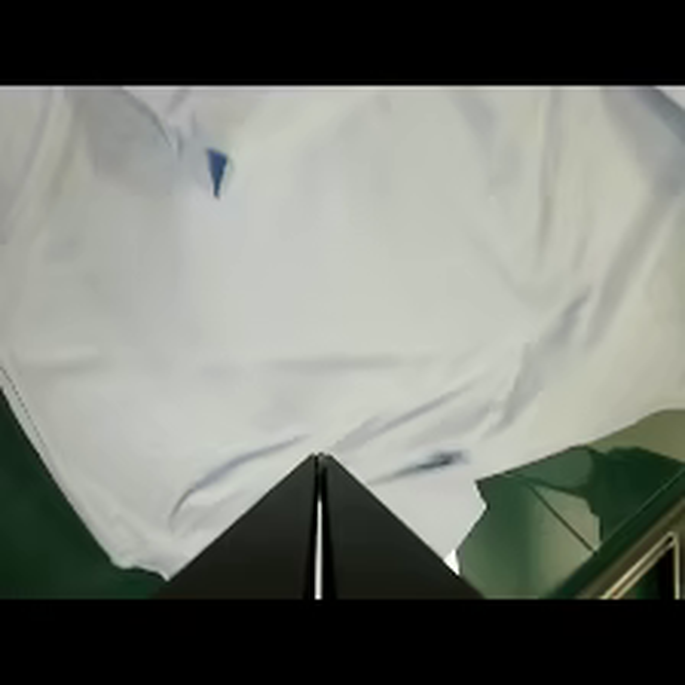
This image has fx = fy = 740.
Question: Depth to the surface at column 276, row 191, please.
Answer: 353 mm

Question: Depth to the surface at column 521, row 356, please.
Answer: 482 mm

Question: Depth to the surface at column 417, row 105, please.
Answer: 389 mm

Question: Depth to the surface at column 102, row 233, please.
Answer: 309 mm

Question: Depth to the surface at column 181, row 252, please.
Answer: 331 mm

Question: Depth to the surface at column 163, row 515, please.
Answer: 353 mm

